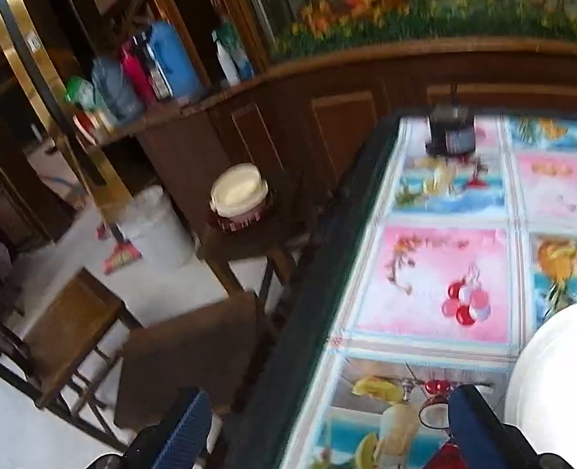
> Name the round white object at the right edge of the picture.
a white plate
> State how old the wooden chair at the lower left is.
can't tell from the photo
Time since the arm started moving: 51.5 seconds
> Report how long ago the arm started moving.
51.5 seconds
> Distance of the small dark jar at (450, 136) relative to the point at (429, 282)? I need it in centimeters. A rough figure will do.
21
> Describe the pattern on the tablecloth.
colourful squares with fruit pictures
